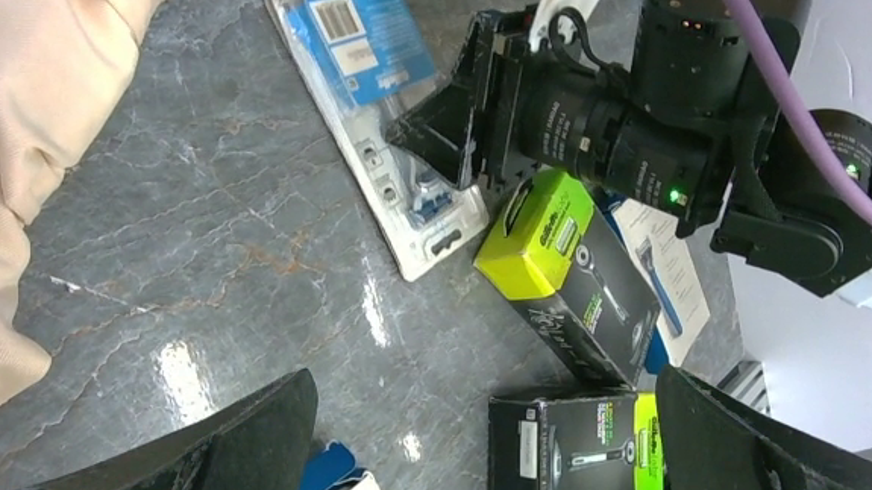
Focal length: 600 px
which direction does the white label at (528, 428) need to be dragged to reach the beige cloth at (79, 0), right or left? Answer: left
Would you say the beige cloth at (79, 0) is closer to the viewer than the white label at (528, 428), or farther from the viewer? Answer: closer
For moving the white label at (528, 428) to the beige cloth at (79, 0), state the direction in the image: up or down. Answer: up
